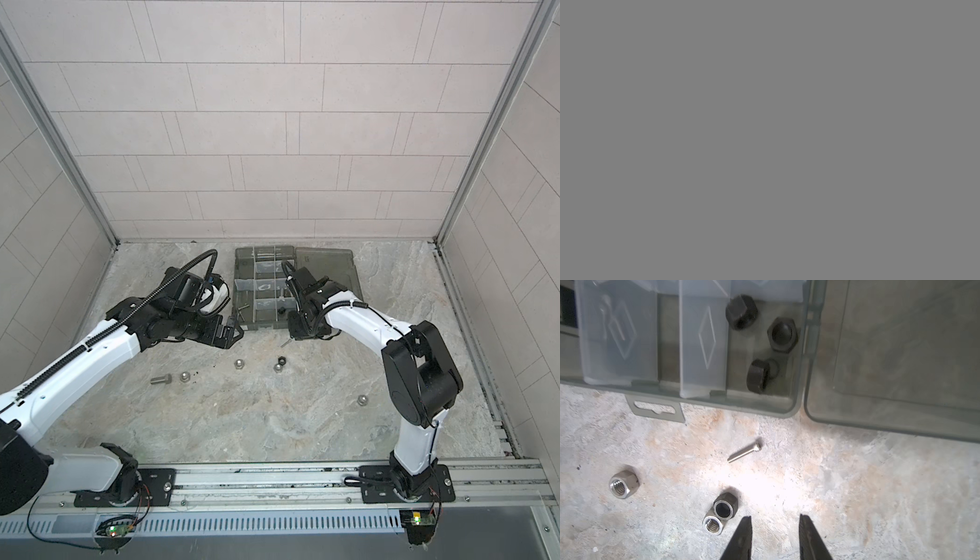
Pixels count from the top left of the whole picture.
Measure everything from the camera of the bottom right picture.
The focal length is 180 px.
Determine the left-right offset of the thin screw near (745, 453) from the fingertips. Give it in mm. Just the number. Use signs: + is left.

+26

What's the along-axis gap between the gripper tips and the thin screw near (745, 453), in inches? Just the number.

2.9

